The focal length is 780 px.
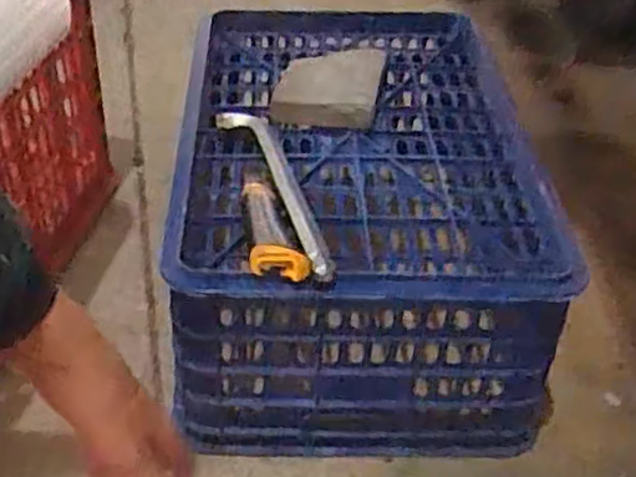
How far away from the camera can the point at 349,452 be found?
68.8cm

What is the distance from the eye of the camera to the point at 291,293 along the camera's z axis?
566 mm

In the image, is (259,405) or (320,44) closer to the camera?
(259,405)

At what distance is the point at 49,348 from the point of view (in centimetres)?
44.3

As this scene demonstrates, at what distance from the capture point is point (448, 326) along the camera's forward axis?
23.31 inches

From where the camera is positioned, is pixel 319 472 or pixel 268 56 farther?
pixel 268 56

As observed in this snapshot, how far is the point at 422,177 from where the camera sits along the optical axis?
0.695 metres

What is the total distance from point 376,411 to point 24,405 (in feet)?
1.105

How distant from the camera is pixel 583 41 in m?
1.284

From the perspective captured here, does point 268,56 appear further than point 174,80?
No

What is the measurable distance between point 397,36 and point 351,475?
48.8cm

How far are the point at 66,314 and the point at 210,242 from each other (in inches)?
7.97

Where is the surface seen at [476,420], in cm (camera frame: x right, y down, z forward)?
(13.3, 15.4, 67.0)

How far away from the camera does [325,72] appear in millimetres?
771

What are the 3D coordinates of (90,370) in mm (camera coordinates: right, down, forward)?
(-133, 77, 448)

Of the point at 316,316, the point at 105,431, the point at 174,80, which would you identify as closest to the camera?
the point at 105,431

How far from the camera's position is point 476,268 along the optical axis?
601 mm

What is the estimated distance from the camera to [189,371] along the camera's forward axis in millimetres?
638

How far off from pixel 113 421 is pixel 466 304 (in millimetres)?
265

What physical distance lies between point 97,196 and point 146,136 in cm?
16.1

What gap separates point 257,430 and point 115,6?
947 millimetres

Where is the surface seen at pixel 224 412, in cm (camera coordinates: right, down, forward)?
(-8.0, 14.9, 66.2)

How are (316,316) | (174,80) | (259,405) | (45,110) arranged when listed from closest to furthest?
(316,316) < (259,405) < (45,110) < (174,80)
